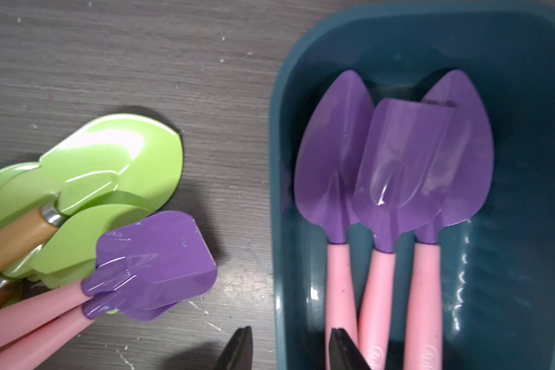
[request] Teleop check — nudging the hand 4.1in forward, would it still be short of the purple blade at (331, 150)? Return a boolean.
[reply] False
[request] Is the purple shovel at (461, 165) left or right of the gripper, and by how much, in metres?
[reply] right 0.110
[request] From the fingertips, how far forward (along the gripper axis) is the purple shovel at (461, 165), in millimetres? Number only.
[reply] 88
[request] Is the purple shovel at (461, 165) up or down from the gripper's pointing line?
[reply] up
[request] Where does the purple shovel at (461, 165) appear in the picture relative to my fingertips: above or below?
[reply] Above
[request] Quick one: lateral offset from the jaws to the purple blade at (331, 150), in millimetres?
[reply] right 22
